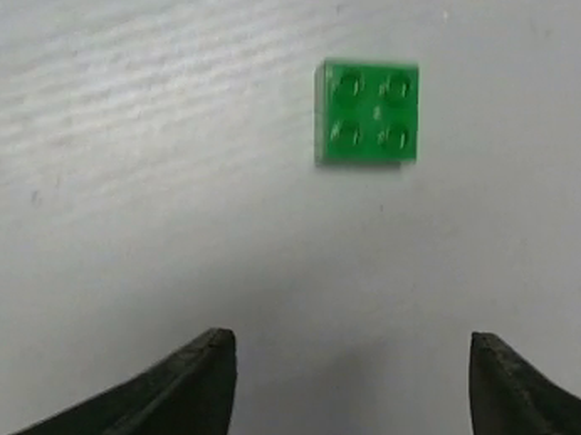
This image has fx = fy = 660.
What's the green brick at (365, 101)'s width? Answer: 0.033 m.
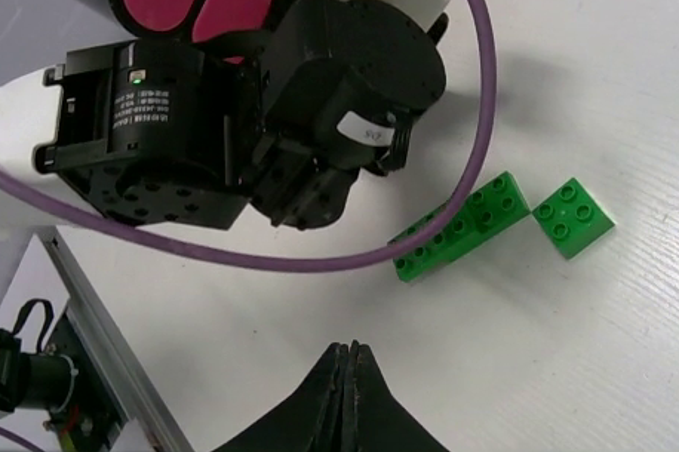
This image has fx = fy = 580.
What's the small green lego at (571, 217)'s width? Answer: 0.030 m.
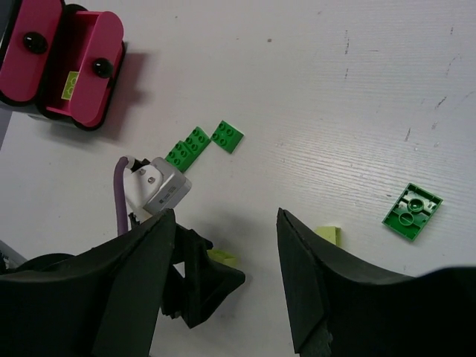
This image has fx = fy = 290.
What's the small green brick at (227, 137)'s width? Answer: 0.035 m.
